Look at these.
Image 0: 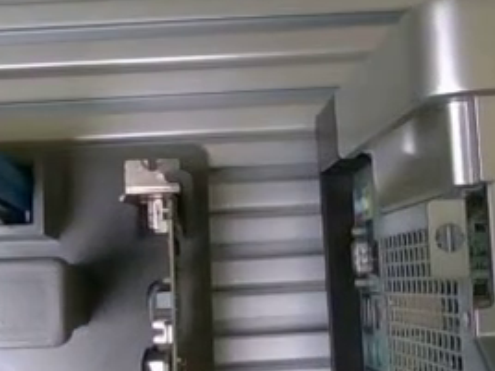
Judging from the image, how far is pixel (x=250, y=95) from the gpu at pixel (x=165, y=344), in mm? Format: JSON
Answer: {"answer_mm": 153}
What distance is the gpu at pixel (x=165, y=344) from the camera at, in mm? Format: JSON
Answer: {"answer_mm": 292}
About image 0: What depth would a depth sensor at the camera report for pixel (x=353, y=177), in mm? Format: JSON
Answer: {"answer_mm": 368}
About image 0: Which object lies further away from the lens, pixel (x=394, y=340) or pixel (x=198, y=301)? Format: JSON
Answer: {"answer": "pixel (x=198, y=301)"}
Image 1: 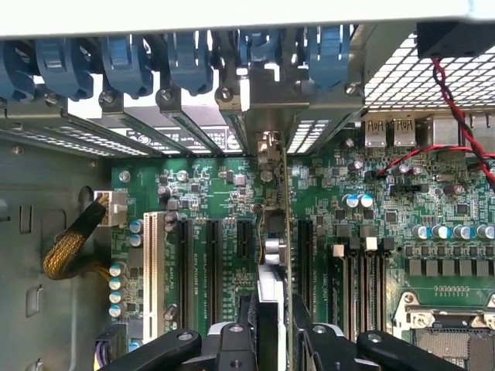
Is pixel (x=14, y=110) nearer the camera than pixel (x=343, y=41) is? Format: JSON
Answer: {"answer": false}
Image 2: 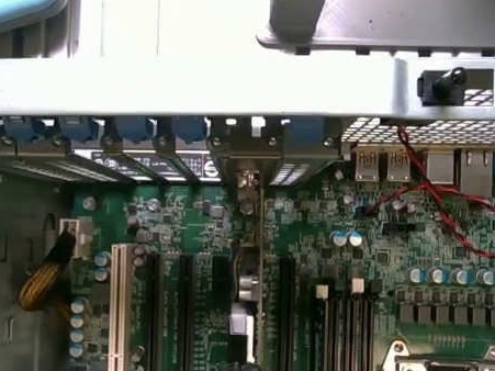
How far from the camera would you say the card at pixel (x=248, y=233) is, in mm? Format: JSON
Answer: {"answer_mm": 270}
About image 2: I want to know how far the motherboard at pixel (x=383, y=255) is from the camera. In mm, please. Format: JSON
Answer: {"answer_mm": 269}
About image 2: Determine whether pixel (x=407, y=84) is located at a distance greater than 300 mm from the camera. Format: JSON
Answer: {"answer": false}
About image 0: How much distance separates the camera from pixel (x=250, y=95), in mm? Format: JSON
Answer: {"answer_mm": 391}
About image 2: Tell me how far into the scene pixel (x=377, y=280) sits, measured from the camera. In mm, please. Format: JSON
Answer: {"answer_mm": 250}
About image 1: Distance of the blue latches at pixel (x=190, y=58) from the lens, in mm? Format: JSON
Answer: {"answer_mm": 87}
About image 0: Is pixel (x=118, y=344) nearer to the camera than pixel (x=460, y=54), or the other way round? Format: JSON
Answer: {"answer": "pixel (x=460, y=54)"}
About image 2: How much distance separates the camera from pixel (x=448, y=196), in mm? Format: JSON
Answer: {"answer_mm": 273}
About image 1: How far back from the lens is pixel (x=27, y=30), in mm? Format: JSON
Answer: {"answer_mm": 62}
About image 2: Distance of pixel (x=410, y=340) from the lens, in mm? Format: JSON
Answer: {"answer_mm": 264}
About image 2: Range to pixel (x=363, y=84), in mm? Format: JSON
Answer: {"answer_mm": 123}
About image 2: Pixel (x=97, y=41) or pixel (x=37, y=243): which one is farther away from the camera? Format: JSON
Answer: {"answer": "pixel (x=97, y=41)"}
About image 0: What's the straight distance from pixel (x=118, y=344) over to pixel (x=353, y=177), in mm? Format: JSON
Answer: {"answer_mm": 145}
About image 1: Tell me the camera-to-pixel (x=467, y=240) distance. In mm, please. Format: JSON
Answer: {"answer_mm": 199}
